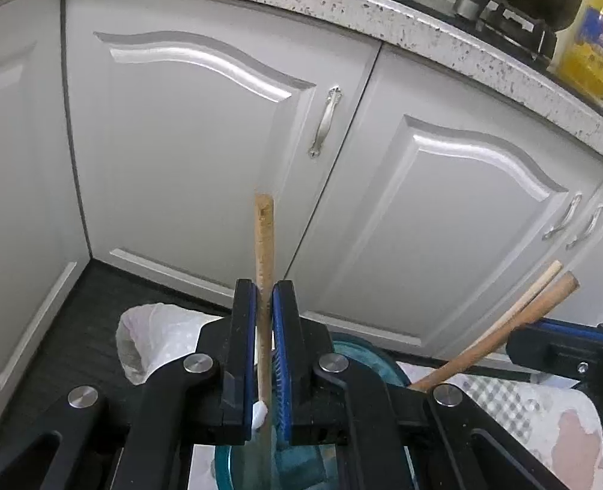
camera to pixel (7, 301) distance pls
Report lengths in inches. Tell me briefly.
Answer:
From where the picture was taken, pixel (7, 301) is about 19.3in away.
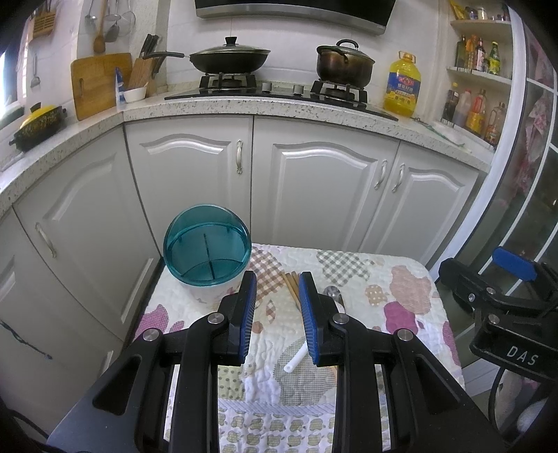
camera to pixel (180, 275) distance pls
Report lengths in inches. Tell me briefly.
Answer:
From where the picture was taken, pixel (180, 275) is about 9.5in away.
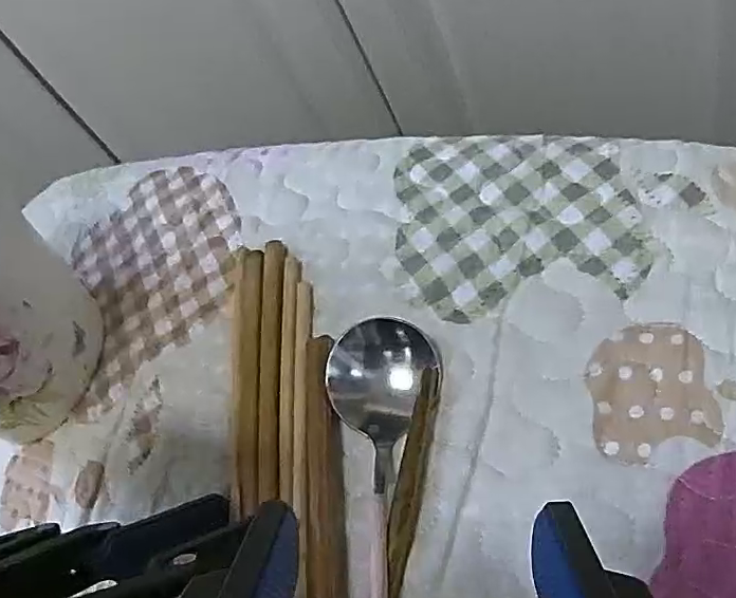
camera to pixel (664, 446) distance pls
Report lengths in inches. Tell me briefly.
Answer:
From where the picture was taken, pixel (664, 446) is about 7.3in away.
